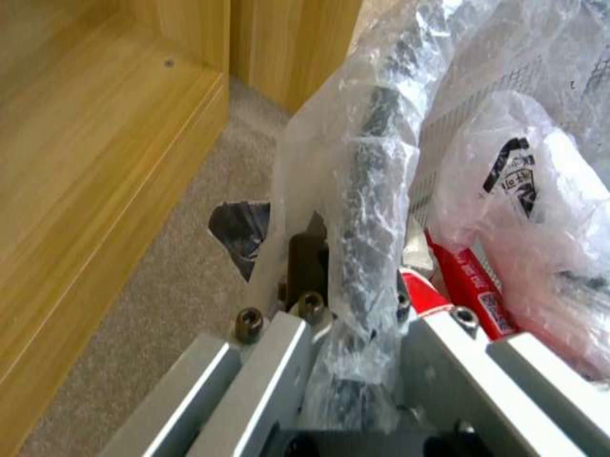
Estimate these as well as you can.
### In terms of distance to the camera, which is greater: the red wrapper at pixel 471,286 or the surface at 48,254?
the surface at 48,254

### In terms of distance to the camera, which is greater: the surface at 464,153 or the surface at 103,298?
the surface at 103,298

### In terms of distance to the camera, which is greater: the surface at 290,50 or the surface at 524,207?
the surface at 290,50

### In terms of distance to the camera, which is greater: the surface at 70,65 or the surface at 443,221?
the surface at 70,65

